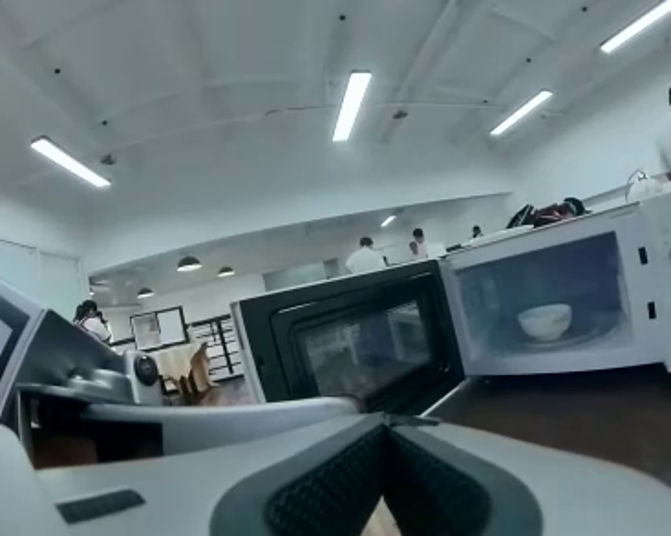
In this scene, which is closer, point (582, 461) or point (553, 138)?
point (582, 461)

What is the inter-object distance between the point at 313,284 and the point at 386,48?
3.525m

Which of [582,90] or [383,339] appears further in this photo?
[582,90]

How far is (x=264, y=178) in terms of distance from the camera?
397.7cm

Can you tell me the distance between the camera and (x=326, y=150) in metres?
4.110

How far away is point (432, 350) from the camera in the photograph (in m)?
0.440

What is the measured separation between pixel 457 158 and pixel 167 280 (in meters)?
5.781

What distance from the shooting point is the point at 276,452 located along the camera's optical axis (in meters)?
0.071

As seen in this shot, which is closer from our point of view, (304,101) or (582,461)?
(582,461)

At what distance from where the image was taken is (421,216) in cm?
488.9

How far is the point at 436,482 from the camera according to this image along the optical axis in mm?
64

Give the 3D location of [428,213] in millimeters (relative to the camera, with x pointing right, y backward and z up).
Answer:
(1722, -4883, 1043)

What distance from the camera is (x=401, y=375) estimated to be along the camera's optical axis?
396mm

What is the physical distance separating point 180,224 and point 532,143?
598.2 centimetres

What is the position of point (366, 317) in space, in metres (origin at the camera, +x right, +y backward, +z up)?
(0.043, -0.381, -0.070)

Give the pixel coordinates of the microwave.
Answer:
(584,297)

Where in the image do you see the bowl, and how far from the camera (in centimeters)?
(543, 319), 36.9 centimeters

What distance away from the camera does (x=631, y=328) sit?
25.2 centimetres

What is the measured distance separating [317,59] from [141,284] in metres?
4.832
